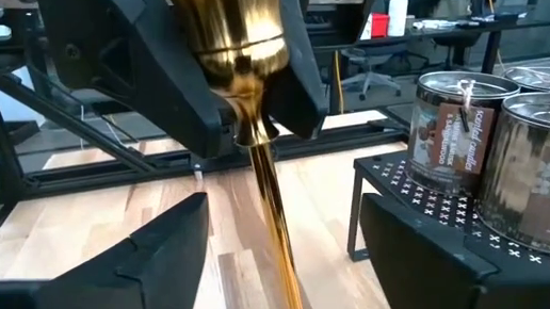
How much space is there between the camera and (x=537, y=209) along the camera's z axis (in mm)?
231

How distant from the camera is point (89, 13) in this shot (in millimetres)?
88

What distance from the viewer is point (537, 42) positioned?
13.783 ft

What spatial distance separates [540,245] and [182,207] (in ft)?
0.833

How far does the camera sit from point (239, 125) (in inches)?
3.51

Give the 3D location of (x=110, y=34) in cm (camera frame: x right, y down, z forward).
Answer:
(-4.4, -3.2, 8.8)

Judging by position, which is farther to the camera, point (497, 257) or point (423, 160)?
point (423, 160)

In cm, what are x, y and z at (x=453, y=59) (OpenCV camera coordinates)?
(200.1, -107.5, 392.0)

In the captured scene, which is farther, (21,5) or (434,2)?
(434,2)

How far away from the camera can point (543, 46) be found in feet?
14.013

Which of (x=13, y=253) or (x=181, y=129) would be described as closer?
(x=181, y=129)

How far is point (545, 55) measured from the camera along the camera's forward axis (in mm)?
4341

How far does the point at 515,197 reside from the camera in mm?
240

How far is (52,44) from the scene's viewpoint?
9.9 centimetres

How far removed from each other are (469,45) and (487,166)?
3598 millimetres

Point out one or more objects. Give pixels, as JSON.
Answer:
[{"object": "thin stem", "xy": [268, 194]}]

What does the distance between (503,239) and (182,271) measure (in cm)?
25.7

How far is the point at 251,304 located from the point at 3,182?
1.551 feet
